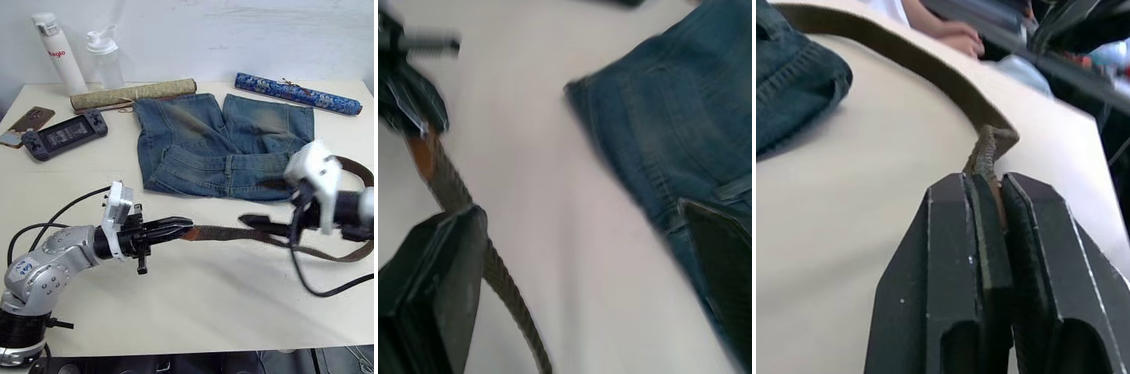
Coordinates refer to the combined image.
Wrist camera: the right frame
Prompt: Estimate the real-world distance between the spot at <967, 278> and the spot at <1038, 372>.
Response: 0.7 inches

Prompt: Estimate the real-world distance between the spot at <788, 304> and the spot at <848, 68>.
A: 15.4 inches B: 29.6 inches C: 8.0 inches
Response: C

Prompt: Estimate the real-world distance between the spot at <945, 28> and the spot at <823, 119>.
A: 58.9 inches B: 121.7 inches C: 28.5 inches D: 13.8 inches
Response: C

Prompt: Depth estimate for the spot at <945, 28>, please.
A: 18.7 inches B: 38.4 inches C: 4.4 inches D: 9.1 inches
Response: B

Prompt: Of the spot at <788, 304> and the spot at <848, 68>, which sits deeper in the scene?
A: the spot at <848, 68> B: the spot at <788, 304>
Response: A

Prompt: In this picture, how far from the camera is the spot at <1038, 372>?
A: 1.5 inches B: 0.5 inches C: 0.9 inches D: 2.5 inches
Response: D

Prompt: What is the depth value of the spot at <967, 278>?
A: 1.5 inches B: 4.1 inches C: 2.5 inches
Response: C

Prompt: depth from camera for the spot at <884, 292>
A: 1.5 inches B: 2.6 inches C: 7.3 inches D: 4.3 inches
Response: B

